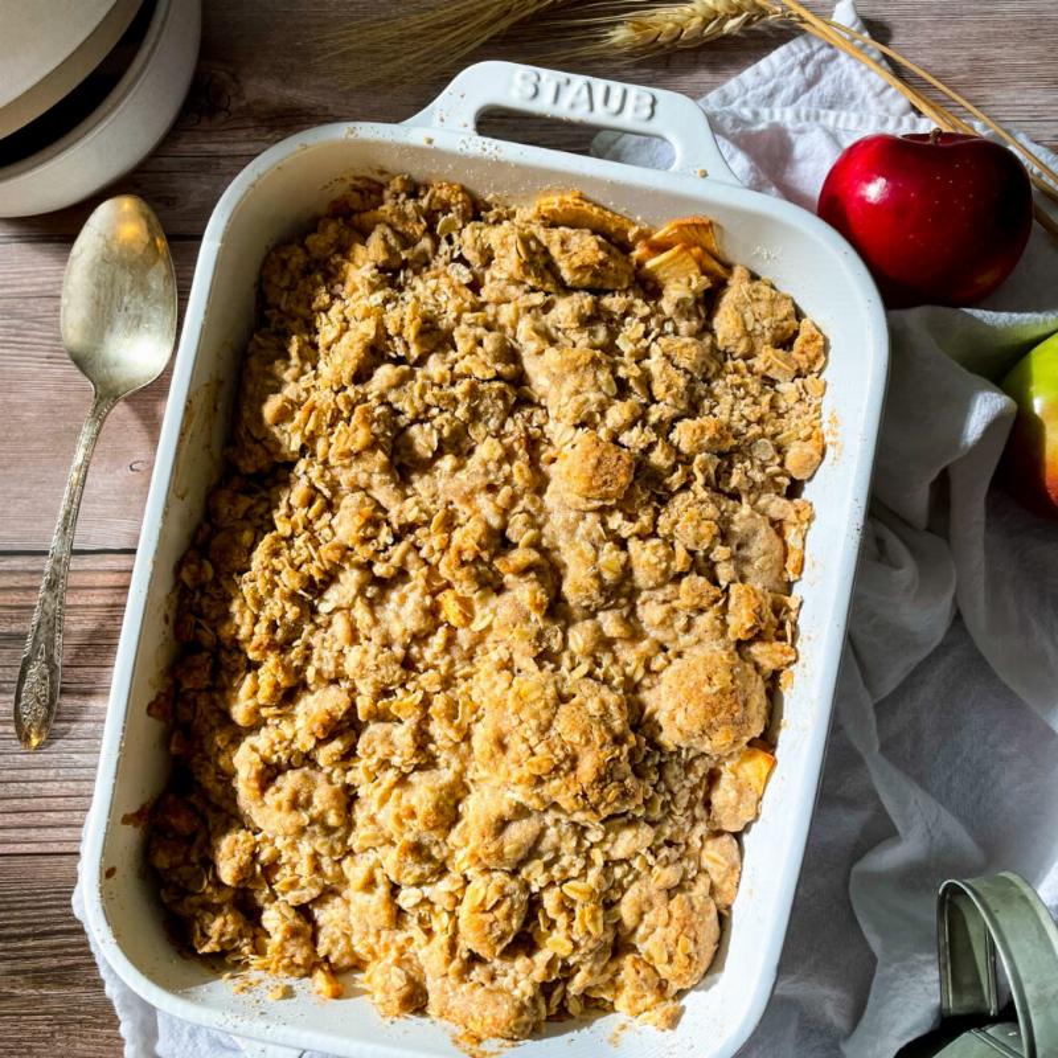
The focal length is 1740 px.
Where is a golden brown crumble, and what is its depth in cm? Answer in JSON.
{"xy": [487, 607], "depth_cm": 58.8}
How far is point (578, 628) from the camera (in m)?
0.589
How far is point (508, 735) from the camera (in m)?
0.576
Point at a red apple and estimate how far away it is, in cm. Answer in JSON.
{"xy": [931, 214], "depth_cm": 62.5}
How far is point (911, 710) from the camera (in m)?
0.663
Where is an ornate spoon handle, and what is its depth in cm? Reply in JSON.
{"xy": [52, 601], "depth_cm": 64.4}
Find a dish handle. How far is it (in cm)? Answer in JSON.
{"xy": [581, 109], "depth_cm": 59.8}
